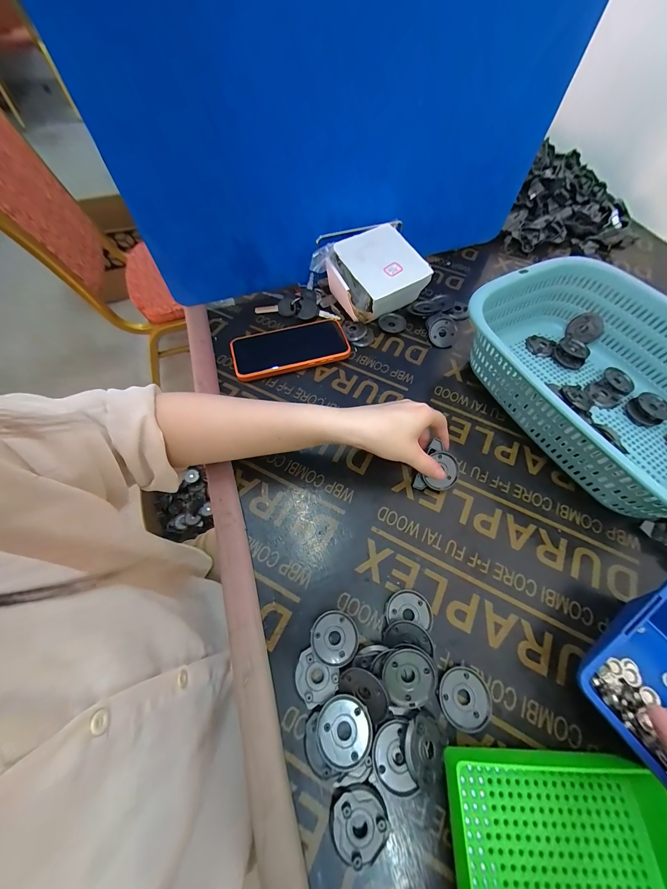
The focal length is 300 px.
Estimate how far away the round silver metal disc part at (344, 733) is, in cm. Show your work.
Edge pixels: (343, 694), (343, 771)
Actual span parallel to the image plane ≈ 6.1 cm
Span in pixels = 771 - 694 = 77 px
Distance from the camera = focal length * actual span / span in pixels = 300 * 6.1 / 77 = 23.8 cm
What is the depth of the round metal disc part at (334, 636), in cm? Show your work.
Edge pixels: (335, 610), (335, 666)
Actual span parallel to the image plane ≈ 5.2 cm
Span in pixels = 666 - 610 = 56 px
Distance from the camera = focal length * actual span / span in pixels = 300 * 5.2 / 56 = 27.9 cm
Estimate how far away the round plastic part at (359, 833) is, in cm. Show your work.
Edge pixels: (359, 784), (359, 870)
Actual span parallel to the image plane ≈ 6.3 cm
Span in pixels = 870 - 784 = 86 px
Distance from the camera = focal length * actual span / span in pixels = 300 * 6.3 / 86 = 22.0 cm
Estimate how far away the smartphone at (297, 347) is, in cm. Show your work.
Edge pixels: (232, 362), (346, 338)
Actual span parallel to the image plane ≈ 17.0 cm
Span in pixels = sqrt((346 - 232)^2 + (362 - 338)^2) = 116 px
Distance from the camera = focal length * actual span / span in pixels = 300 * 17.0 / 116 = 44.0 cm
